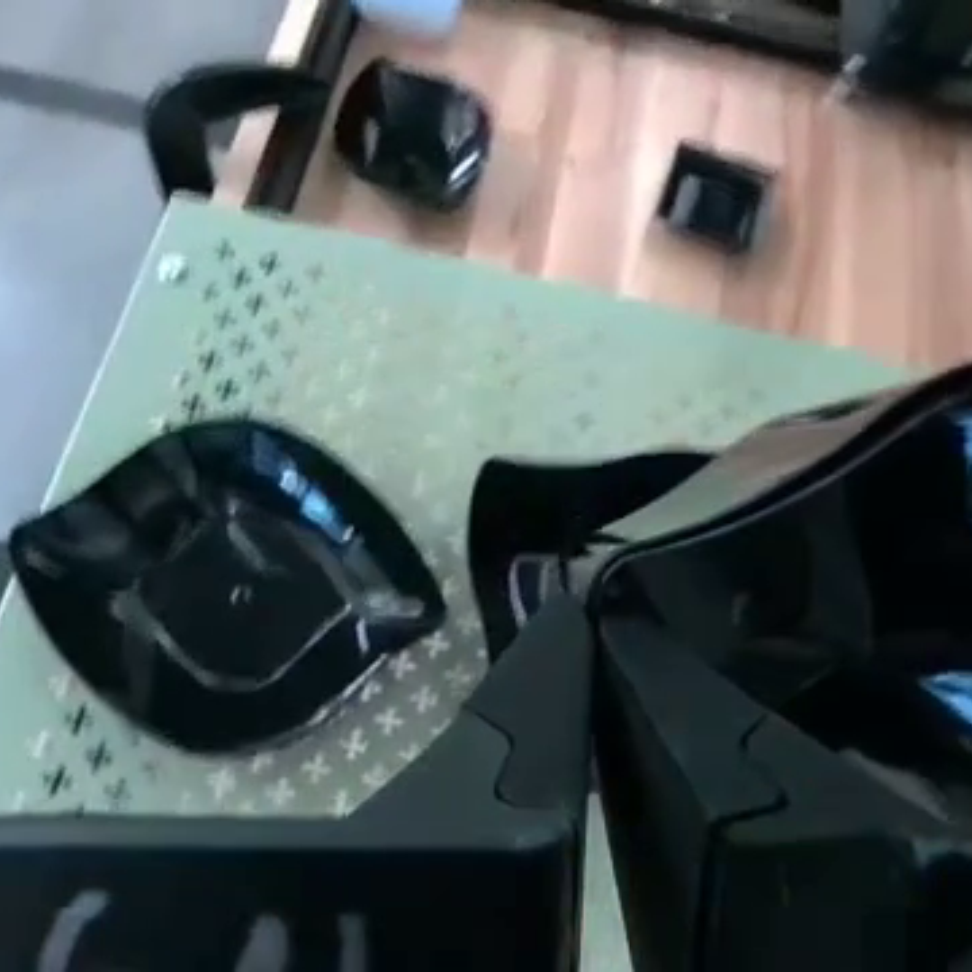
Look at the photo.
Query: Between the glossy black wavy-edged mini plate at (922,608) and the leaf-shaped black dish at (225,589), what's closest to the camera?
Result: the glossy black wavy-edged mini plate
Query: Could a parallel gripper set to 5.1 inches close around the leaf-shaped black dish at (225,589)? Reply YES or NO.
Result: YES
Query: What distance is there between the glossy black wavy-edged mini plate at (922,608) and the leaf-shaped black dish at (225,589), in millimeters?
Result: 169 millimeters
